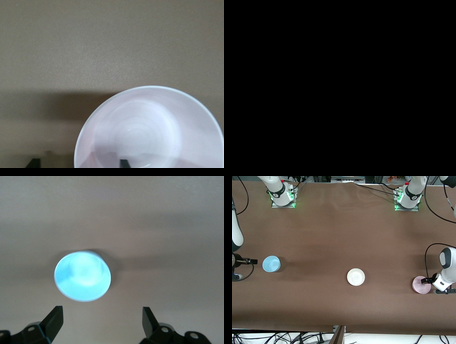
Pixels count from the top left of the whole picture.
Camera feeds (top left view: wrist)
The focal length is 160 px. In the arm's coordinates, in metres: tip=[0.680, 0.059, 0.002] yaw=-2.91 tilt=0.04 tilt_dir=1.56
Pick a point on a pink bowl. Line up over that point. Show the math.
Pink bowl: at (152, 135)
Where the gripper would land: (80, 164)
Offset right in the picture: about 0.077 m
Offset up in the picture: about 0.025 m
Picture right, in the arm's axes = (cos(yaw), sin(yaw)) = (cos(-2.91), sin(-2.91)) = (-0.973, -0.230)
Picture up, in the arm's axes = (-sin(yaw), cos(yaw)) = (0.230, -0.973)
Move = offset right * picture right + offset up * picture up = 0.077 * (-0.973, -0.230) + 0.025 * (0.230, -0.973) = (-0.069, -0.042) m
New position = tip + move = (0.680, 0.059) + (-0.069, -0.042) = (0.611, 0.017) m
Distance to move = sqrt((-0.069)^2 + (-0.042)^2) = 0.081 m
Lined up before the move (within 0.02 m)? 0.081 >= 0.02, so no
